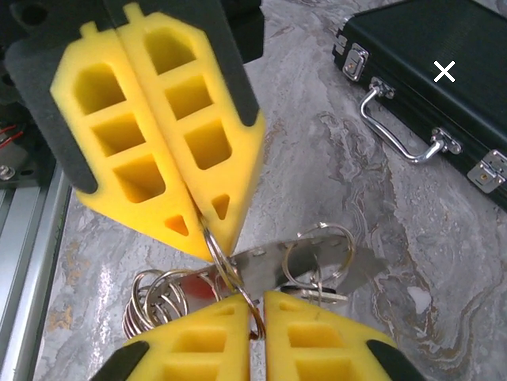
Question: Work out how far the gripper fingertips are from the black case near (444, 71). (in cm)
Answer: roughly 34.6 centimeters

